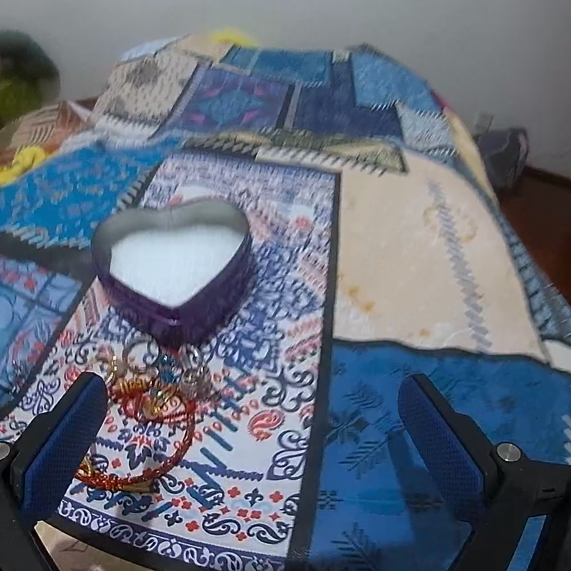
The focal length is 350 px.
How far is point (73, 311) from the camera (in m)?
0.221
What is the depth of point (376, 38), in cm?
113.4
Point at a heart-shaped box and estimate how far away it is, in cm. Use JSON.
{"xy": [192, 320], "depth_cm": 17.9}
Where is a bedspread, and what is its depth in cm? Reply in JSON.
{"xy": [303, 518], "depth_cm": 10.7}
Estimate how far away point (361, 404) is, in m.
0.153
